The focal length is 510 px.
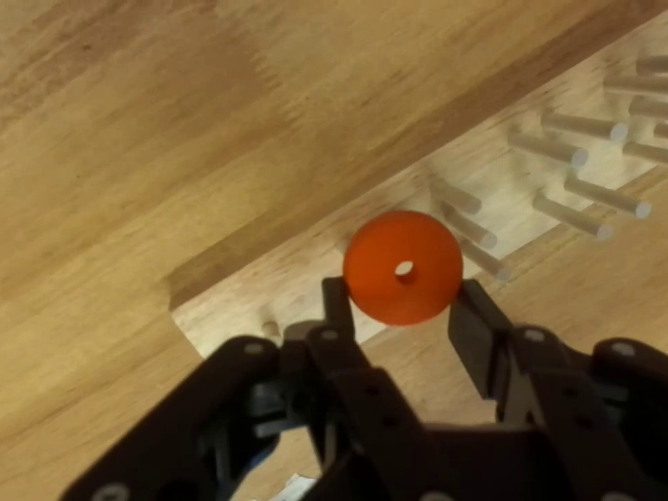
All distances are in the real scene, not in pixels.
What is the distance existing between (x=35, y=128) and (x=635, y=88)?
20.0 cm

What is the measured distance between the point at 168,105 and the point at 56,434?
0.450 ft

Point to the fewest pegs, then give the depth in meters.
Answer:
(583, 126), 0.168 meters

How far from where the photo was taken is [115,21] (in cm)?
15.6

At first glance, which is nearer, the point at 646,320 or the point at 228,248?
the point at 228,248

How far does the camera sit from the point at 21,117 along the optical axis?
15.8cm

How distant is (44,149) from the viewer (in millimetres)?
163

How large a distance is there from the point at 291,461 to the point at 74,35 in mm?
190

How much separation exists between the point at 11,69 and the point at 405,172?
0.131 meters

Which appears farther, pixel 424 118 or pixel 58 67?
pixel 424 118

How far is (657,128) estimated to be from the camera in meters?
0.196

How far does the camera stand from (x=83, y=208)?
6.76 inches

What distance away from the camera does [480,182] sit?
0.628 feet

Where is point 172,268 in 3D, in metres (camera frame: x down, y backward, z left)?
(0.007, -0.186, 0.060)

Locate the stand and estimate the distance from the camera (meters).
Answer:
(513, 184), 0.195 meters

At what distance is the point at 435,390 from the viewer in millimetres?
237

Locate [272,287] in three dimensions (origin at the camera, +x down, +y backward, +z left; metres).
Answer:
(0.013, -0.186, 0.023)

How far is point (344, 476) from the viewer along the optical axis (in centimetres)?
8.4
